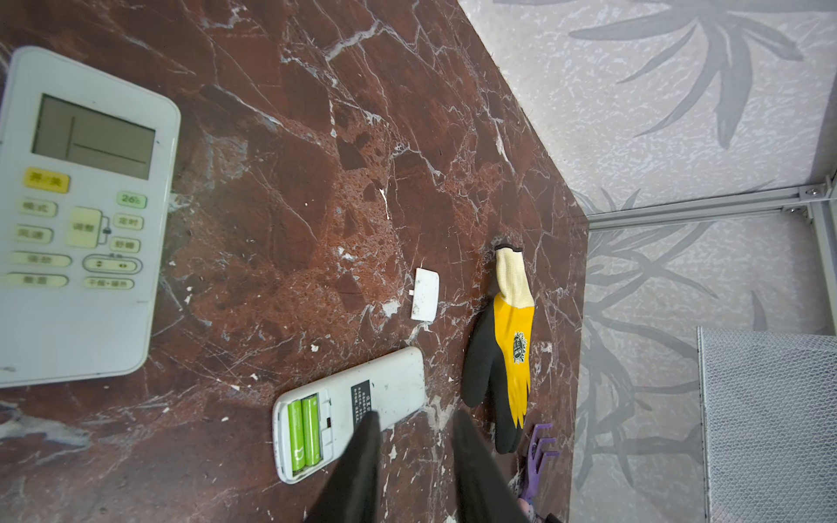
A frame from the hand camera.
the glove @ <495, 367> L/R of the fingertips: right
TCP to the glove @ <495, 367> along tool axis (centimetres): 20.5
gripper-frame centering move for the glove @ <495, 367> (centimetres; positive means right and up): [10.0, -18.4]
